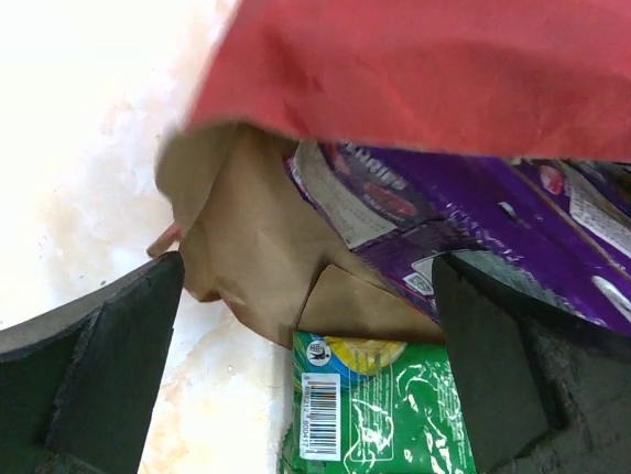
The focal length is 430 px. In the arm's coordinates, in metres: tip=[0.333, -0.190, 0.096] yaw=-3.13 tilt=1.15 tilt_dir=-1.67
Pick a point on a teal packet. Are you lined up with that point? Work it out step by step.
Teal packet: at (377, 410)
Where the gripper would land if it went straight down: (279, 283)
Offset right in the image ≈ 0.043 m
Offset up in the image ≈ -0.059 m
Image right, in the arm's axes = (cos(yaw), sin(yaw)) = (cos(-3.13), sin(-3.13)) = (-1.000, -0.012)
Image up, in the arm's axes = (-sin(yaw), cos(yaw)) = (0.012, -1.000)
Move = offset right × image right + offset up × image up = 0.043 × (-1.000, -0.012) + (-0.059) × (0.012, -1.000) = (-0.044, 0.058) m
Goal = tip + move = (0.333, -0.190) + (-0.044, 0.058) = (0.289, -0.132) m
Distance to move = √((-0.044)² + 0.058²) = 0.073 m
Lined up (within 0.02 m)? 0.073 ≥ 0.02, so no
